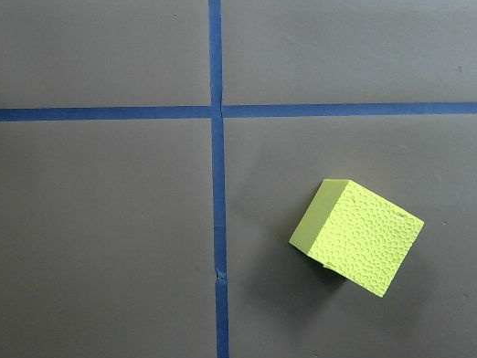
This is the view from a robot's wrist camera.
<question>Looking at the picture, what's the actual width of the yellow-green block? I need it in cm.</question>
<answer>The span of the yellow-green block from edge to edge is 7.9 centimeters.</answer>
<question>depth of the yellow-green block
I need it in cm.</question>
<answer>From the lens, the yellow-green block is about 29.0 centimeters away.</answer>
